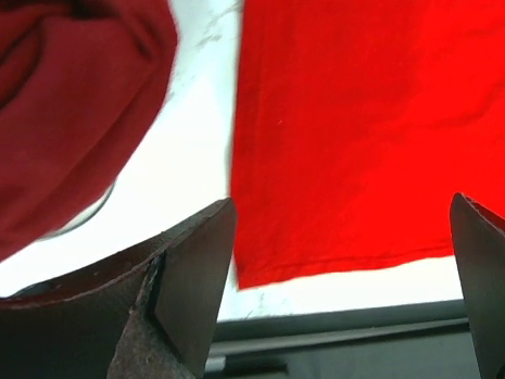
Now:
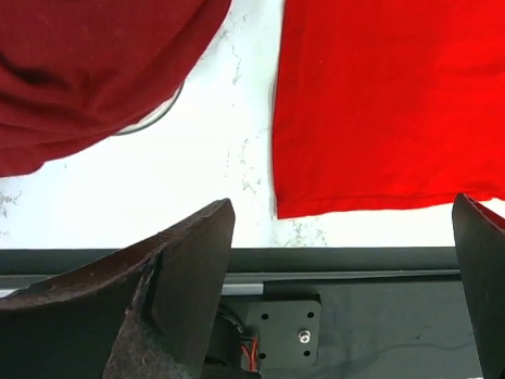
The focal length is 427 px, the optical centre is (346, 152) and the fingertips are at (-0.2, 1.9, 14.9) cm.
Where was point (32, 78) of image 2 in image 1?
out of view
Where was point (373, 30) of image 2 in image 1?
[335, 86]
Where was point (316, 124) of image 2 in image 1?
[277, 187]
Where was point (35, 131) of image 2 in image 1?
out of view
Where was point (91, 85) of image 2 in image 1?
out of view
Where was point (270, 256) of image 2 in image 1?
[232, 329]
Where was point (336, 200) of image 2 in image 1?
[301, 265]
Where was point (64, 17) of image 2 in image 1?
out of view
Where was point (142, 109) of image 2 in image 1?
[63, 218]
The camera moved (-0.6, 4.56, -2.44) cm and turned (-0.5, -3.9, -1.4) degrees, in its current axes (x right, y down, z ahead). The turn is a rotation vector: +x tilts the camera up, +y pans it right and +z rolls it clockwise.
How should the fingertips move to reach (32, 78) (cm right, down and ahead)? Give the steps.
Same point in image 1: out of view, so can't triangulate
Depth ~ 18.2 cm
Right of the camera ~ -13.6 cm
Down from the camera ~ -3.2 cm
Offset = (right, down, depth) - fingertips = (-13.6, -3.2, 18.2) - (-0.2, 1.9, 14.9) = (-13.4, -5.1, 3.3) cm
If I closed now, would that point be between the fingertips? no
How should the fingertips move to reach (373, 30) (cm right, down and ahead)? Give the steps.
Same point in image 1: (335, 86)
Lens distortion: small
Corrected for the turn = (335, 86) rotated by (0.5, 3.9, 1.4) degrees = (366, 82)
Shift in y = 82 - 30 = 52 px
Pixels from centre = 82 - 152 = -70 px
Depth = (focal length * move down - pixels from centre * move ahead) / shift = (427 * 4.56 - (-70) * (-2.44)) / 52 = (1947.12 - 170.8) / 52 = 1776.32 / 52 = 34.2 cm
Right of the camera = (x - centre x) * depth / focal length = (373 - 346) * 34.2 / 427 = 2.2 cm
Down from the camera = (y - centre y) * depth / focal length = (30 - 152) * 34.2 / 427 = -9.8 cm
Offset = (right, down, depth) - fingertips = (2.2, -9.8, 34.2) - (-0.2, 1.9, 14.9) = (2.4, -11.7, 19.3) cm
If I closed now, would that point be between the fingertips? no
